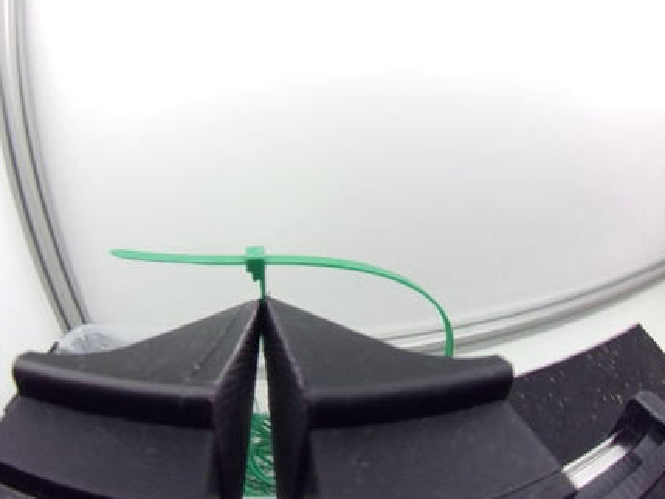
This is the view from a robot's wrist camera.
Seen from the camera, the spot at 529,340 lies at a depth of 20in.
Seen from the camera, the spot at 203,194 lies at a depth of 16in.
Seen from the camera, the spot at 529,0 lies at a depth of 13in.
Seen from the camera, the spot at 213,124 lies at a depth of 15in.
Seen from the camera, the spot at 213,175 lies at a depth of 16in.
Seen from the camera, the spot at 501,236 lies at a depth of 19in.
